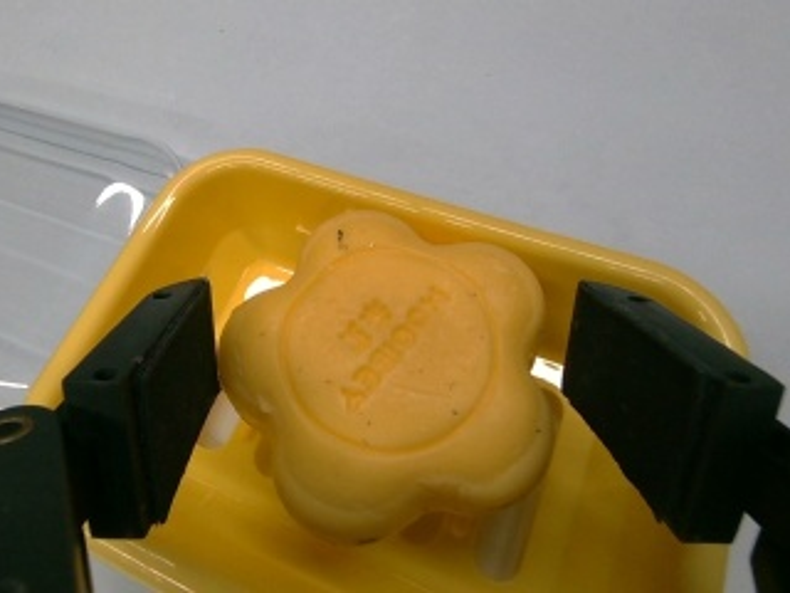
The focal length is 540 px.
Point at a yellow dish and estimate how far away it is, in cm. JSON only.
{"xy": [235, 216], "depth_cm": 13.8}
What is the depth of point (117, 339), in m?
0.075
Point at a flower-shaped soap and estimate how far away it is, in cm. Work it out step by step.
Location: (376, 354)
Edges: (349, 213), (427, 509)
Size in the image = √((427 − 349)² + (509 − 213)²) = 306 px
Real size ≈ 5.7 cm
Distance from the camera = focal length × real size ÷ size in the image = 540 × 5.7 ÷ 306 = 10.1 cm
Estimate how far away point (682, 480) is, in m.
0.070
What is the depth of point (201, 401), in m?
0.087
